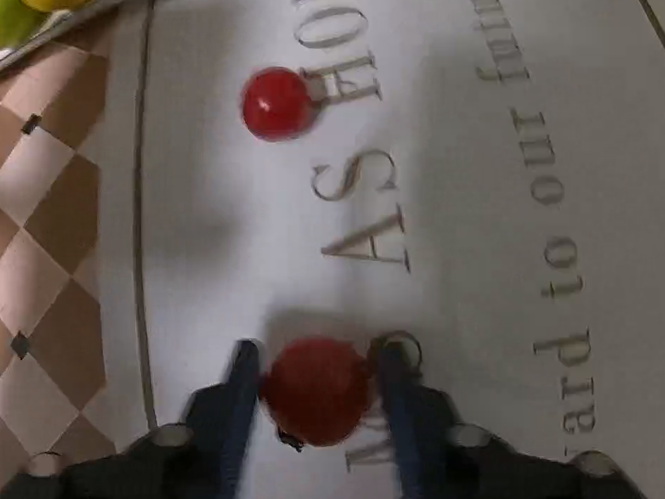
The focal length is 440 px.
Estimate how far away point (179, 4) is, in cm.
18.5
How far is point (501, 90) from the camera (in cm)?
13.8
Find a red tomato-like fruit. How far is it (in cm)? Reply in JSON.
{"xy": [315, 390], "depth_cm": 11.5}
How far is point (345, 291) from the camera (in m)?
0.14
